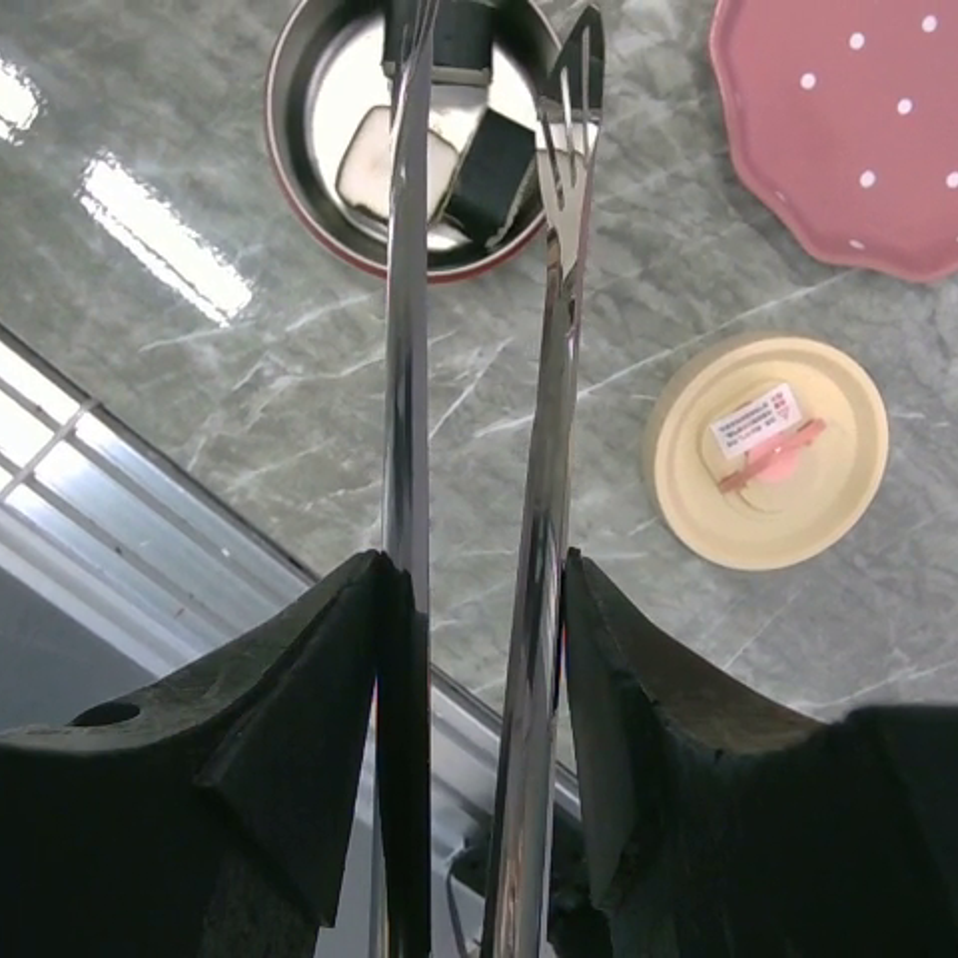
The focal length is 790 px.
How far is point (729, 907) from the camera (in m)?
0.05
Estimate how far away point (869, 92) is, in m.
0.33
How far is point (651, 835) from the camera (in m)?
0.06
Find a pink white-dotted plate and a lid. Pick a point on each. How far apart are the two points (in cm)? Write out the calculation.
Pink white-dotted plate: pixel (915, 134), depth ≈ 34.1 cm
Lid: pixel (773, 420), depth ≈ 36.5 cm
Offset in the image plane ≈ 13.5 cm
Depth offset = 36.5 − 34.1 = 2.4 cm
Straight-line distance = √(offset in the image plane² + depth offset²) = √(13.5² + 2.4²) = 13.7 cm
